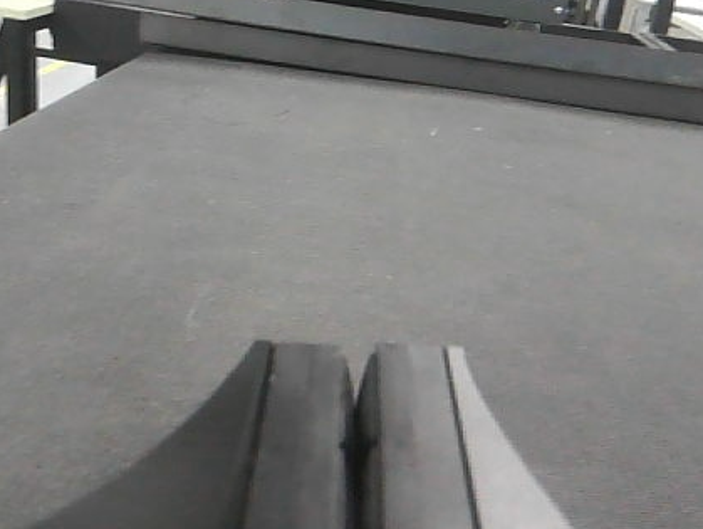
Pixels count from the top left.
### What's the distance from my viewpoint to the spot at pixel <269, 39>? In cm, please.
It's 98 cm away.

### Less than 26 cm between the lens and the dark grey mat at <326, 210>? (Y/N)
N

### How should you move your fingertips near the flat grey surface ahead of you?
Lower them slowly and avoid scraping it

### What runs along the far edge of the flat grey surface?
A dark, straight bar or rail runs along its far edge.

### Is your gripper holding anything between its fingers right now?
No, it looks empty

